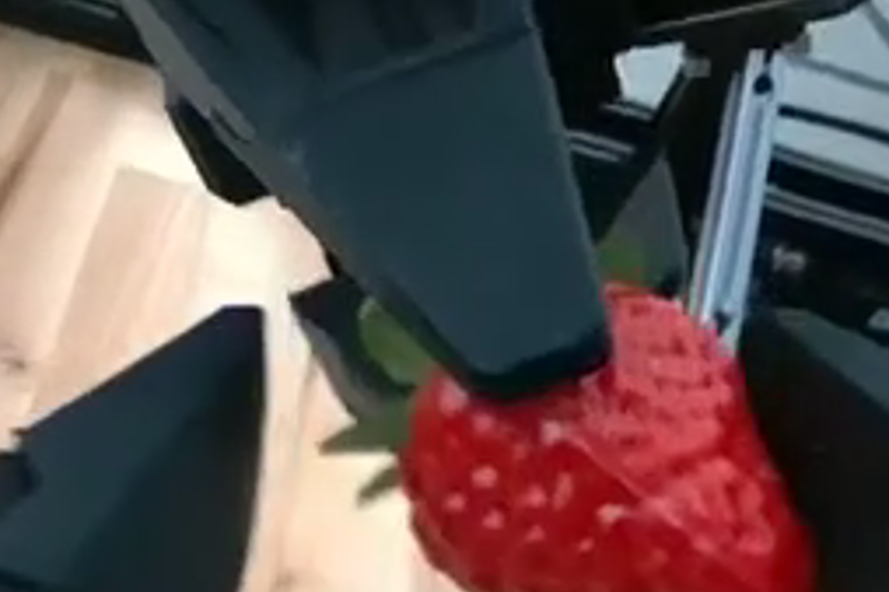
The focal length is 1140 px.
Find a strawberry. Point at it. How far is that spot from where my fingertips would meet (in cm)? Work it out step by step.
Where the fingertips would meet: at (517, 355), depth ≈ 11.0 cm
Strawberry: at (614, 481), depth ≈ 8.7 cm
Forward = object depth − fingertip depth = 8.7 − 11.0 = -2.3 cm
Right of the fingertips ≈ 0.5 cm
Down from the fingertips ≈ 0.6 cm
Total distance = √(forward² + right² + down²) = √((-2.3)² + 0.5² + 0.6²) = 2.4 cm
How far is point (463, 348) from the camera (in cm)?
9.1
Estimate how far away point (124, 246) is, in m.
0.455
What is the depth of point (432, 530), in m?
0.093
